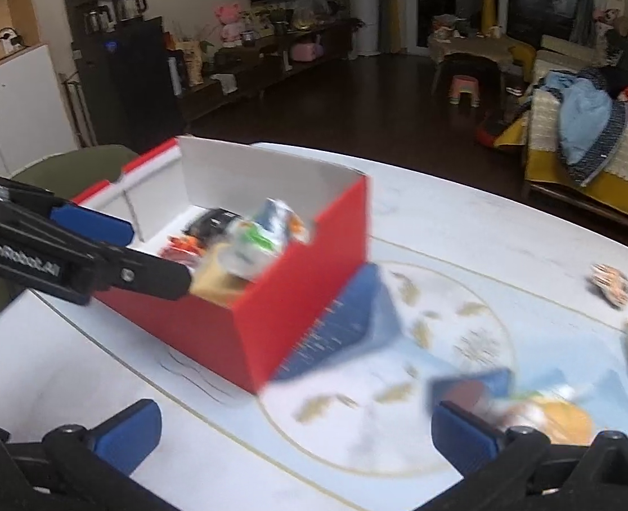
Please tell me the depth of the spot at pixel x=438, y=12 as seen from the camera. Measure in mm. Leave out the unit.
4050
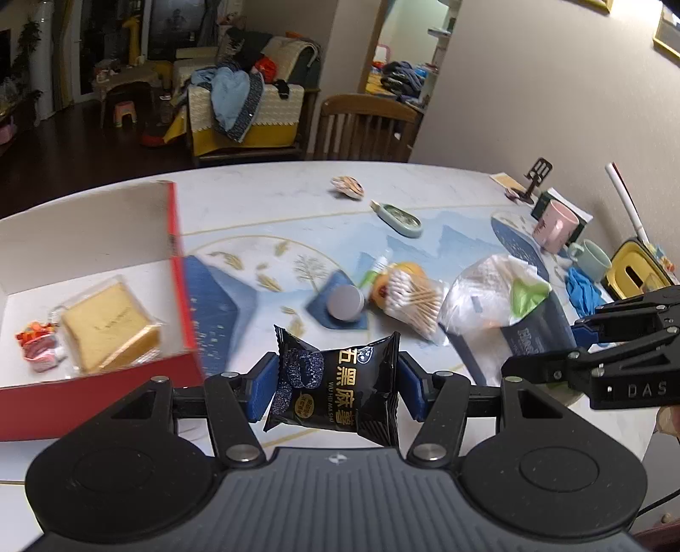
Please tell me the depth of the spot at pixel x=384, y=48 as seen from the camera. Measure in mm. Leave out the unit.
3951
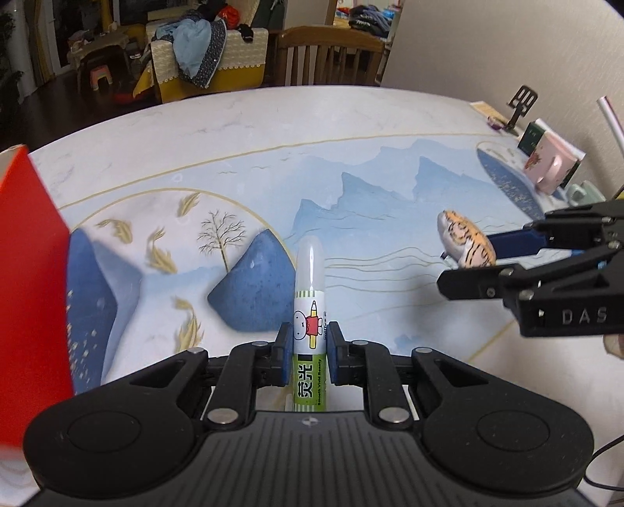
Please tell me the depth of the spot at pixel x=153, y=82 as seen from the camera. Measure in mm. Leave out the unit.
1360
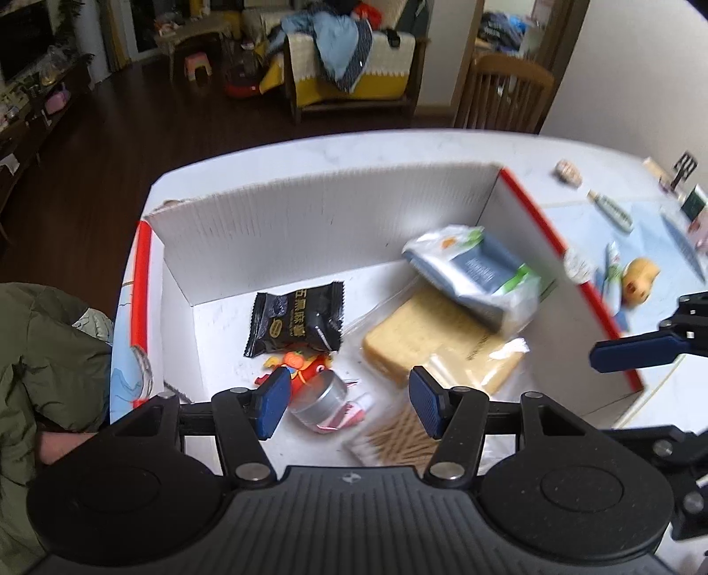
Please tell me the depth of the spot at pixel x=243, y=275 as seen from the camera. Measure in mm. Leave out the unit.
264
